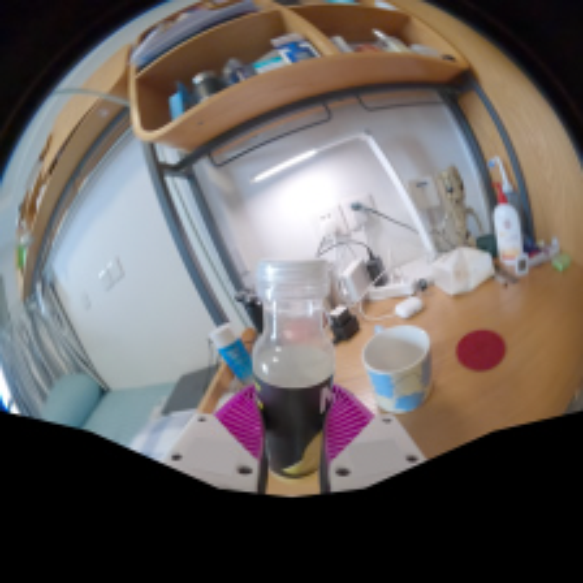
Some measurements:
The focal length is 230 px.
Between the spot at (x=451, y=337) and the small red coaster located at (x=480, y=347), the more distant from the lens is the spot at (x=451, y=337).
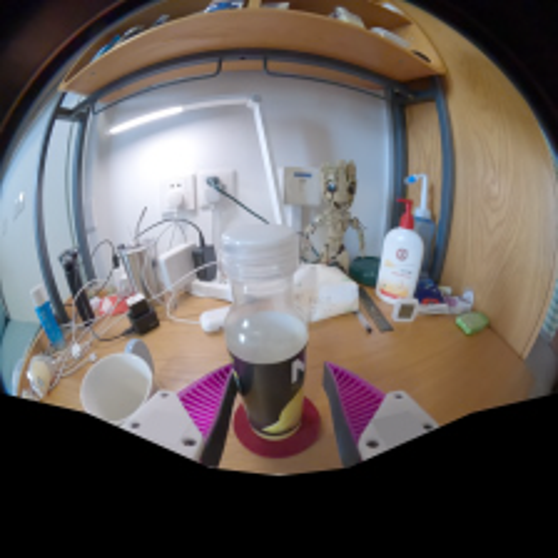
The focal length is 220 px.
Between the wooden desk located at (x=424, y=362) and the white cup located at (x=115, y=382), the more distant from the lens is the wooden desk.
